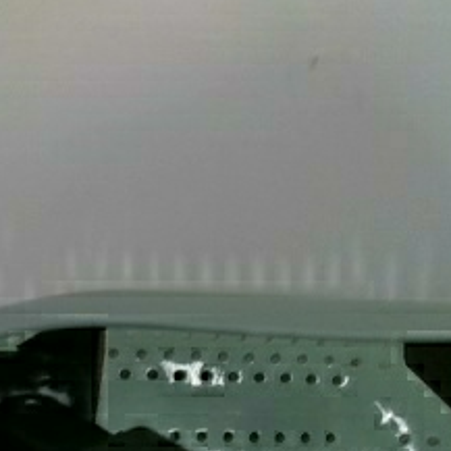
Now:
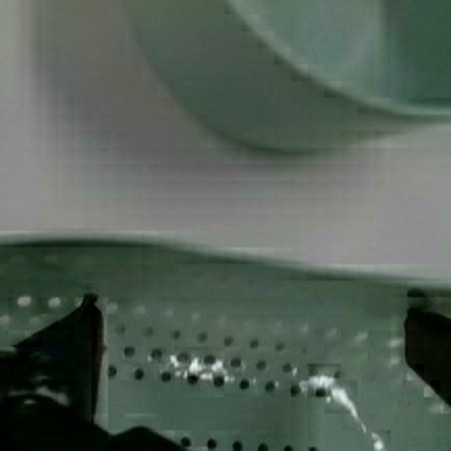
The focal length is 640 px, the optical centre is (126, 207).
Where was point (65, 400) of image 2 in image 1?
on the gripper
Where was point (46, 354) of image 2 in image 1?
on the gripper
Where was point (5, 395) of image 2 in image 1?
on the gripper
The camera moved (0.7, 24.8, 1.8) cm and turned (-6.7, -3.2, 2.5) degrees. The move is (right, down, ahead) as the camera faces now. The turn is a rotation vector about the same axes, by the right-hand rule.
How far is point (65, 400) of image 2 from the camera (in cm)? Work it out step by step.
In image 1: it moves with the camera, so can't triangulate
Depth: about 10.7 cm
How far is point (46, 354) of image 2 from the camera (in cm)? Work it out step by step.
In image 1: it moves with the camera, so can't triangulate
Depth: about 12.3 cm
